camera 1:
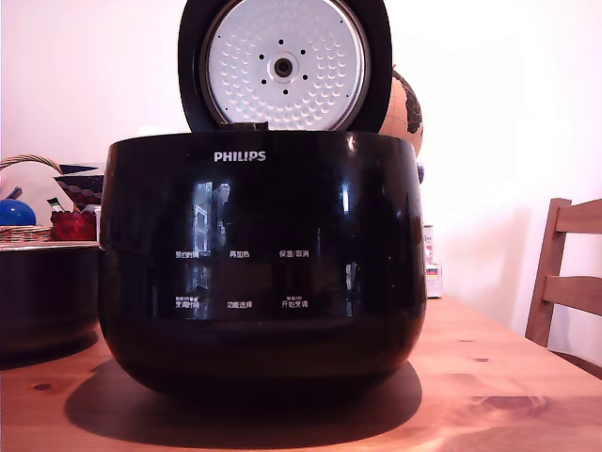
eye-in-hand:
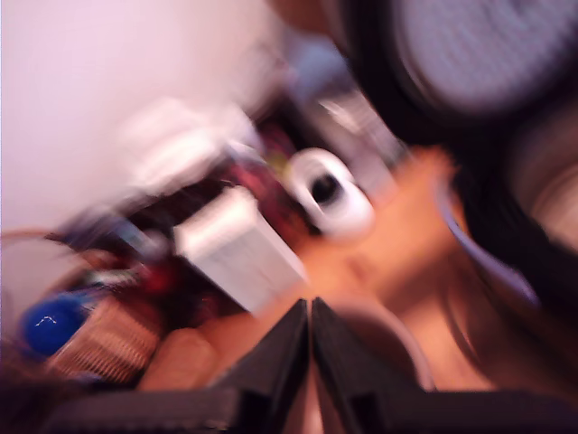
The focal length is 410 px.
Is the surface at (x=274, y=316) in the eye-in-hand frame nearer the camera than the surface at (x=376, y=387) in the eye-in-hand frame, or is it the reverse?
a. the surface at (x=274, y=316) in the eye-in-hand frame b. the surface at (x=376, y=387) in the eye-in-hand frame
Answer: b. the surface at (x=376, y=387) in the eye-in-hand frame
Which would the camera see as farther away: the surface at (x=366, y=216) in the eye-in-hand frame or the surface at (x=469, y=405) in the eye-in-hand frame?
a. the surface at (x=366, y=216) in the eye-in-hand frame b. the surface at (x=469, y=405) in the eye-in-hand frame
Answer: a. the surface at (x=366, y=216) in the eye-in-hand frame
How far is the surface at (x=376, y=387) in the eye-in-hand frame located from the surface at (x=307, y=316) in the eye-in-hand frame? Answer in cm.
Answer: 4cm
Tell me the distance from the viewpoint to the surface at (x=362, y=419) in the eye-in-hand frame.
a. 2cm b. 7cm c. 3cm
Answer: b. 7cm
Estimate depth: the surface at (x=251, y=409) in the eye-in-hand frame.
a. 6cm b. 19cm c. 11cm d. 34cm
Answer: a. 6cm
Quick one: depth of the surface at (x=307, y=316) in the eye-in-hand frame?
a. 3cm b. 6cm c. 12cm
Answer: c. 12cm
